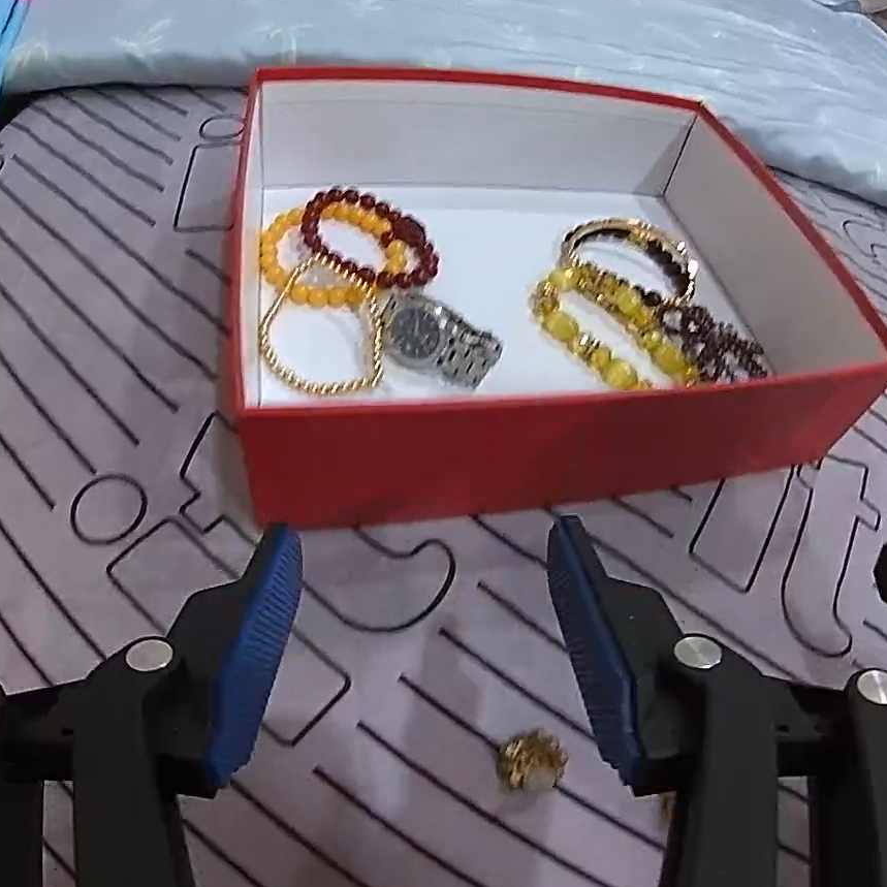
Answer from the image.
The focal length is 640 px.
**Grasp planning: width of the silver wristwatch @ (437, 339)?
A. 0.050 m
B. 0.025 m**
B. 0.025 m

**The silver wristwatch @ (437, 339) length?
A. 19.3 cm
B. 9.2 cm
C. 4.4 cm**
C. 4.4 cm

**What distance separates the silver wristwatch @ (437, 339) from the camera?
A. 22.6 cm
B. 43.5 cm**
A. 22.6 cm

